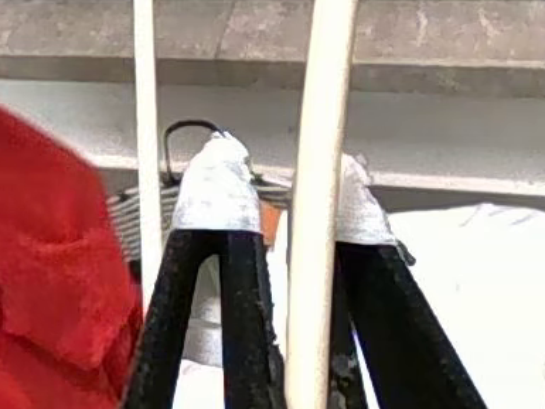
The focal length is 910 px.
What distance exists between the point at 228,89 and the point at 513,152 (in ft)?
0.974

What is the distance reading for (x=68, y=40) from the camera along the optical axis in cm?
95.8

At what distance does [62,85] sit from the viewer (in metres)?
1.027

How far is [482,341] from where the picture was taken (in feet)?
1.697

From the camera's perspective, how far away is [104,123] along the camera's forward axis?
41.68 inches

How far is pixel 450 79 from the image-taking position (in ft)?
2.824

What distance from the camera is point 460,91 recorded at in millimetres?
876

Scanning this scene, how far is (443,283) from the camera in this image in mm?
570

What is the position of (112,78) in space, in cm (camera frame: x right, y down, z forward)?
(-16.9, -13.3, 96.6)

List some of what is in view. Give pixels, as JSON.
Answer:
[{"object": "thin white hanger", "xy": [324, 21]}]

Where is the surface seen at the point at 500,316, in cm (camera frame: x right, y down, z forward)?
(12.5, 6.1, 52.6)

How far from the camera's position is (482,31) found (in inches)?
34.10

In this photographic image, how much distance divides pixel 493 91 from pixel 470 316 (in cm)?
38.6
